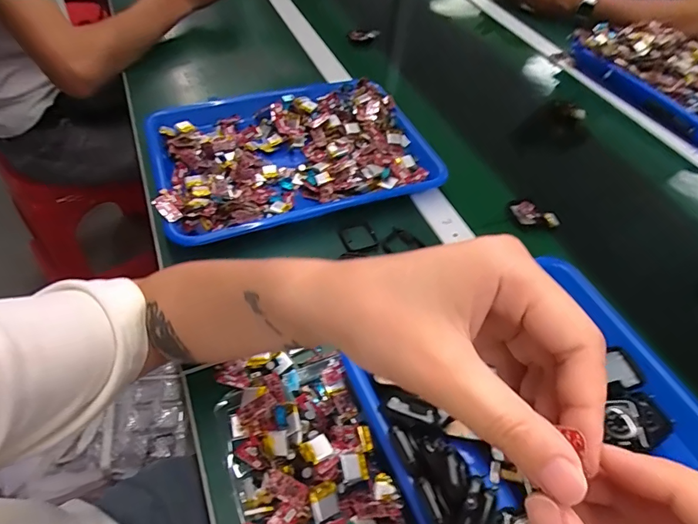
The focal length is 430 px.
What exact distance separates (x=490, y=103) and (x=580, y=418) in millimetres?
1486

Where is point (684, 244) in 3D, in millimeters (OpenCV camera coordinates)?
(876, -46, 1129)

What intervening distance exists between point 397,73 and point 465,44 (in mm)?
457

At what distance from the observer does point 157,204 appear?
1.473ft

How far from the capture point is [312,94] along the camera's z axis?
63.9cm

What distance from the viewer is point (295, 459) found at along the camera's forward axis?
0.314 meters

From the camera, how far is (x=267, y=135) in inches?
23.05

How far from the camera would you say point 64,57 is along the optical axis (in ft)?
2.068

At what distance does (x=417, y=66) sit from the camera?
4.916ft

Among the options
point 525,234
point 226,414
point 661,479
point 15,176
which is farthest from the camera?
point 15,176

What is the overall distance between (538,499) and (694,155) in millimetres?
741

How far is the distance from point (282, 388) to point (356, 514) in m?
0.109

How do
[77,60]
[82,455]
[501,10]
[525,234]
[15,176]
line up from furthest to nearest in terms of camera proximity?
1. [501,10]
2. [15,176]
3. [82,455]
4. [77,60]
5. [525,234]

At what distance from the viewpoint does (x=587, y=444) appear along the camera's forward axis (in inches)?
5.35

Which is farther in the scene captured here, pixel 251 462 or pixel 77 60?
pixel 77 60

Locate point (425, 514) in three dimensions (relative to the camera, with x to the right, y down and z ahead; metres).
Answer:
(0.050, 0.163, 0.280)

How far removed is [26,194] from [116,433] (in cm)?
63.3

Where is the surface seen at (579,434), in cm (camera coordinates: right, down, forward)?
(7.3, 5.5, 13.7)

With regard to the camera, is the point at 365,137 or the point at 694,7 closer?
the point at 365,137

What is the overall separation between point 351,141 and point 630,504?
0.496m

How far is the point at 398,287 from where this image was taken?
0.499ft

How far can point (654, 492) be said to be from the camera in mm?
126

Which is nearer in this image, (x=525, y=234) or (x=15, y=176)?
(x=525, y=234)
